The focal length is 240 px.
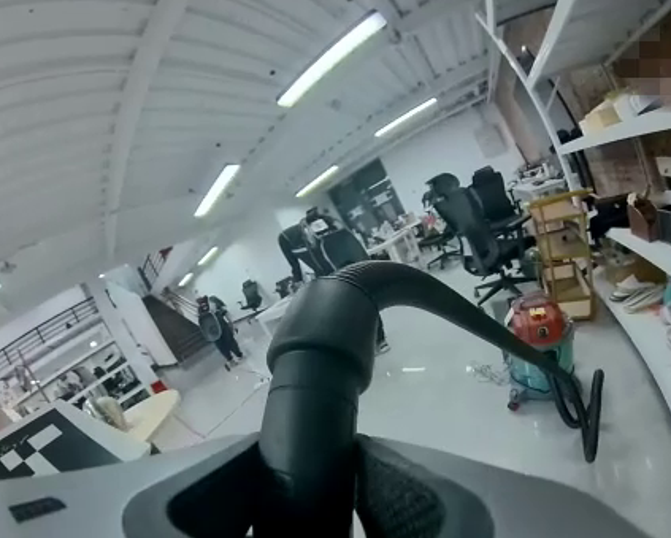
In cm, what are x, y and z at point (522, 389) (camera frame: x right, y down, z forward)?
(90.4, 51.7, 90.9)

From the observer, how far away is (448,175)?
1713mm

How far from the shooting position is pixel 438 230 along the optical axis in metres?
3.766

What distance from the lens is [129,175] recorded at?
2211 mm

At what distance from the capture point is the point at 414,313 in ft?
8.456

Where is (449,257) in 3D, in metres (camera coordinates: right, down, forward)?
(1.922, -0.229, 3.985)

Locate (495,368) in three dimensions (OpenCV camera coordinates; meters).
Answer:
(0.980, 0.553, 1.246)

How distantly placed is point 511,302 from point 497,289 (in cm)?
93.5

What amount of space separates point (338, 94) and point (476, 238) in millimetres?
2763

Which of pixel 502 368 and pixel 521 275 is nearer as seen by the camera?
pixel 502 368

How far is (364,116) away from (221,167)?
8.668ft

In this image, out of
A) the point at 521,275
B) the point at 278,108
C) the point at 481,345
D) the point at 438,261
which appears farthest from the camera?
the point at 438,261

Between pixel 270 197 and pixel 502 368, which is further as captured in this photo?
pixel 270 197

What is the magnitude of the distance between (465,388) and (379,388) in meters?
0.604

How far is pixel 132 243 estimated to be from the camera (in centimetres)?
352.5

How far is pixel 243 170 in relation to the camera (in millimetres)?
3690

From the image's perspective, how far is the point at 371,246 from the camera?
11.828 ft

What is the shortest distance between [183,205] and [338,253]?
3266 mm

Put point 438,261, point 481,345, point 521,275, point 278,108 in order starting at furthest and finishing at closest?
point 438,261 → point 278,108 → point 521,275 → point 481,345

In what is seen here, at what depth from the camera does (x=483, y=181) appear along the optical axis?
319.0 cm

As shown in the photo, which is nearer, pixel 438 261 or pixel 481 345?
pixel 481 345

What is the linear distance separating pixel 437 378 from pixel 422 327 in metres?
0.794

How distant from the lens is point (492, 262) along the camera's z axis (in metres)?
1.702
